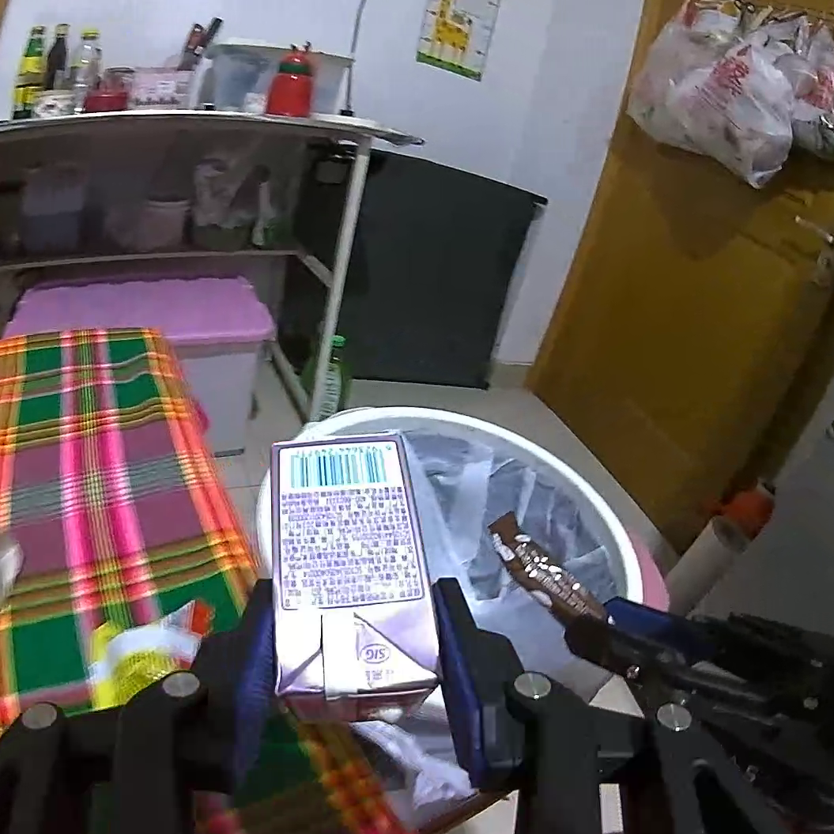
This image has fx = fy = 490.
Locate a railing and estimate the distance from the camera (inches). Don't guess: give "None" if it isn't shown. None
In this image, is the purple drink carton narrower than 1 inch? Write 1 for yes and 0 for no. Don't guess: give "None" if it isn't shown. 0
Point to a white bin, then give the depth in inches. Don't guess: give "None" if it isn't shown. <618, 532>, 11.8 inches
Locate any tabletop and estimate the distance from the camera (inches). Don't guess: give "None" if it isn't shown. <61, 429>, 11.2 inches
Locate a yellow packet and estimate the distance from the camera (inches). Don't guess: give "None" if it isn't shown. <136, 662>, 6.1 inches
